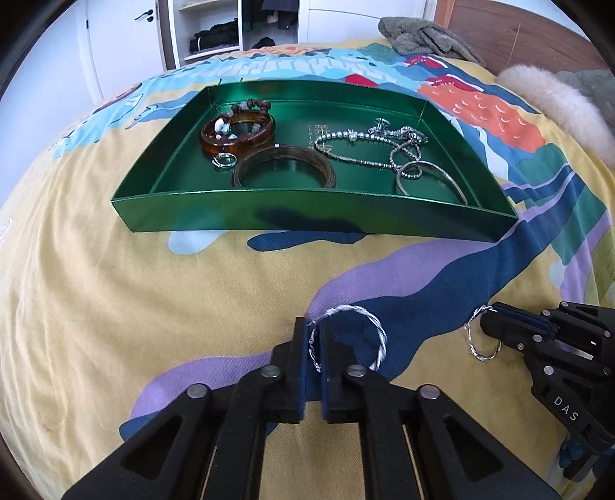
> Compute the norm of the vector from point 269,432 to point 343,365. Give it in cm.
roughly 5.0 cm
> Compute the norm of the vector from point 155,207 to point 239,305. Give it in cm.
roughly 8.1 cm
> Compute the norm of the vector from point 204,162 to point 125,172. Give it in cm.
roughly 9.8 cm
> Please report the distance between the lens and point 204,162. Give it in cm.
Depth: 17.7 cm.
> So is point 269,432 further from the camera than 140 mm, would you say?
no
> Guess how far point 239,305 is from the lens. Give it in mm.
It's 117 mm away.
